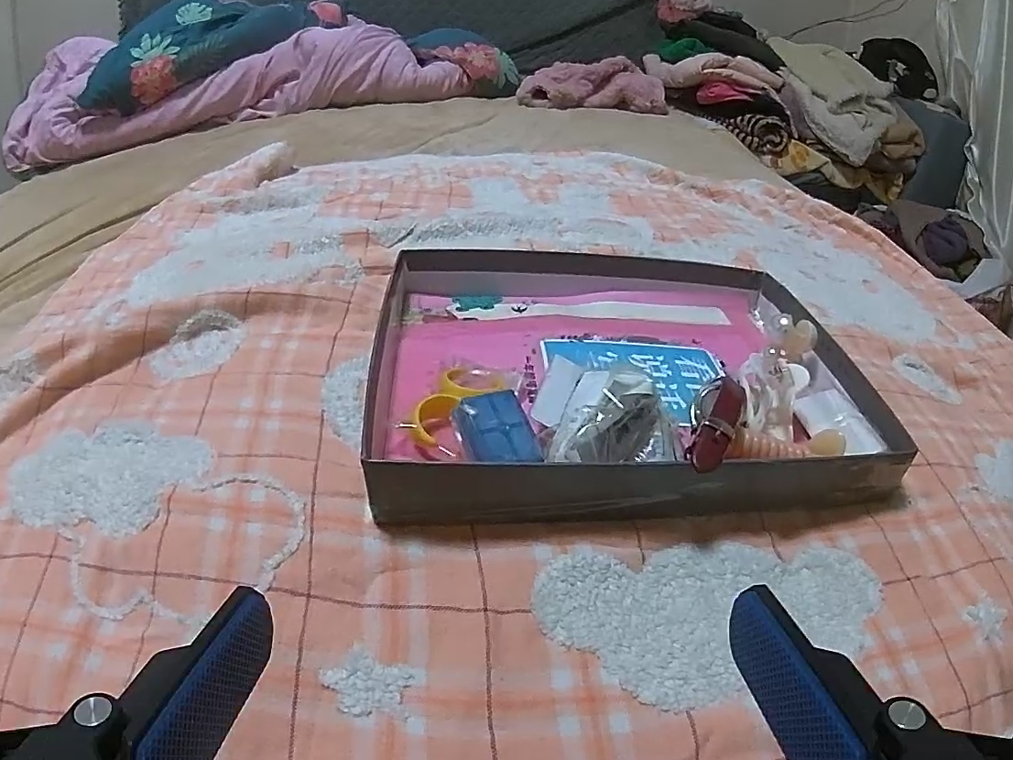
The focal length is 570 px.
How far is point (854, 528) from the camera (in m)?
0.268
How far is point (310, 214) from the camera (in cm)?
56.0
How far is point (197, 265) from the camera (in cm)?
47.3
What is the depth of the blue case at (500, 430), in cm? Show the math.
True size ≈ 3.3 cm
Edges: (463, 444), (529, 421)
Size in the image = √((529 - 463)² + (444 - 421)²) = 70 px
Depth = focal length · true size / size in the image = 570 · 3.3 / 70 = 26.9 cm
